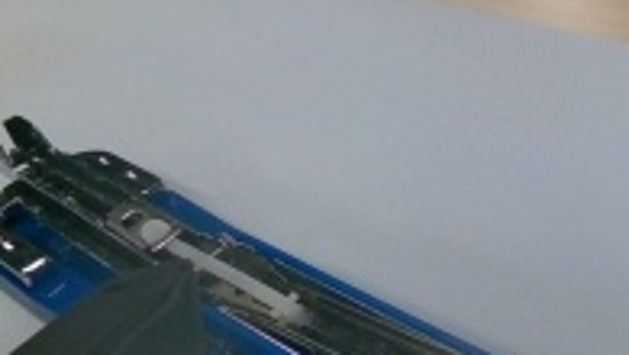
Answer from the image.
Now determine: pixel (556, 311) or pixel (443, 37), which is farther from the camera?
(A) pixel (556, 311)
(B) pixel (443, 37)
B
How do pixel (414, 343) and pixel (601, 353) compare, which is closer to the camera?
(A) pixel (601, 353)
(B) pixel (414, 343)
B
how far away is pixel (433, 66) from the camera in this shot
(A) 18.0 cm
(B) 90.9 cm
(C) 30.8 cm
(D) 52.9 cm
C
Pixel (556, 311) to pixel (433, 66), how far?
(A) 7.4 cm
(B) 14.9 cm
B
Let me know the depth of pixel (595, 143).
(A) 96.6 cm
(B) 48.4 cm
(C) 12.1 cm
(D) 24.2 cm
D
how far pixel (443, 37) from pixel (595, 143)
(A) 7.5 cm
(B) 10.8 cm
B
